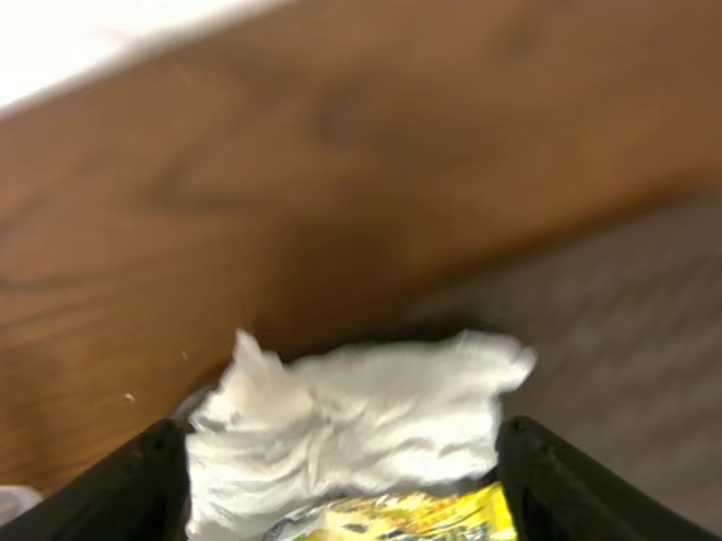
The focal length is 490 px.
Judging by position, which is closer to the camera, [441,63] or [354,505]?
[354,505]

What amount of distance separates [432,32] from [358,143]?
0.077 meters

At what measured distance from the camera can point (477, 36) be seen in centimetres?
25.8

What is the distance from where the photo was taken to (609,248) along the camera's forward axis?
20.9 cm

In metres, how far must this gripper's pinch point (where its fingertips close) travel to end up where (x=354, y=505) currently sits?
0.093

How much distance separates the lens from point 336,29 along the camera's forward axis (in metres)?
0.272

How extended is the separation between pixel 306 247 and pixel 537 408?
0.120m

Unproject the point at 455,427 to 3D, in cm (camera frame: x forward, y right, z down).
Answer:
(17.8, 3.4, 5.7)

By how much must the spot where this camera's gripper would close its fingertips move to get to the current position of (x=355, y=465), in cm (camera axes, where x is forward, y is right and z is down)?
(8.1, 0.3, 3.6)

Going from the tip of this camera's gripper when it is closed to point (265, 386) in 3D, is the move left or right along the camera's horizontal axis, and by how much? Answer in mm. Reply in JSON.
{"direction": "left", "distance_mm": 31}

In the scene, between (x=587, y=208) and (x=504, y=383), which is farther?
(x=587, y=208)

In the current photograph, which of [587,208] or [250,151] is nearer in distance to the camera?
[587,208]

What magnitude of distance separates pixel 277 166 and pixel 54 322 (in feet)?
0.444

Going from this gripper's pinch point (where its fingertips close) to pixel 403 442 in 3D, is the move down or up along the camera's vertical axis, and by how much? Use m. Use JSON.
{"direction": "down", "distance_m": 0.028}

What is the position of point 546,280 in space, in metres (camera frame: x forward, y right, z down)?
(0.208, 0.077, 0.004)

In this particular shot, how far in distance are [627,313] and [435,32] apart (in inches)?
6.75

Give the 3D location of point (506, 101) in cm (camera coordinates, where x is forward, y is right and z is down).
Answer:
(24.3, 7.1, -8.3)

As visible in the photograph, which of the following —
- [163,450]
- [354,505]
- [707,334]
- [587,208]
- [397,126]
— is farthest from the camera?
[397,126]

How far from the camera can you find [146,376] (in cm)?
21.8

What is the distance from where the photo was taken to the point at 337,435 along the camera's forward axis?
178 mm

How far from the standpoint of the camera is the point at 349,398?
0.180 m

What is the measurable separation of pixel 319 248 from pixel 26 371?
0.154 metres

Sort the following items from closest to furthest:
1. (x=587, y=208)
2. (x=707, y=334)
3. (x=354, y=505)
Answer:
(x=354, y=505) < (x=707, y=334) < (x=587, y=208)

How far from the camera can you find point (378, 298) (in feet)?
0.711

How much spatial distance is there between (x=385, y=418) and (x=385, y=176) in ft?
0.379

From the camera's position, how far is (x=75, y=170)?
0.864 feet

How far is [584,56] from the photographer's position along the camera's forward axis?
245mm
